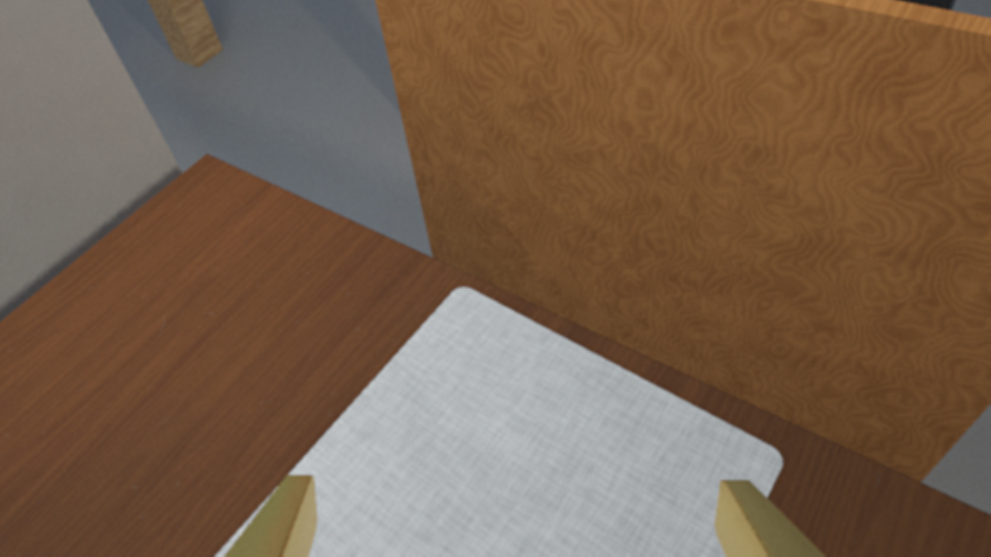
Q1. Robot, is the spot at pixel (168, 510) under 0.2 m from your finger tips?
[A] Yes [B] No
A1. [B]

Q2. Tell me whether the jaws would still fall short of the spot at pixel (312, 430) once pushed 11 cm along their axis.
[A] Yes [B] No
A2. [A]

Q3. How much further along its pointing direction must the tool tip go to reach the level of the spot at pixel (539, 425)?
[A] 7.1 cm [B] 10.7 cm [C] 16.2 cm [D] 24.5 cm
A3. [D]

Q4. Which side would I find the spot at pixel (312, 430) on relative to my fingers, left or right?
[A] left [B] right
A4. [A]

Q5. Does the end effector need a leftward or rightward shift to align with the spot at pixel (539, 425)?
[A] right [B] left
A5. [A]

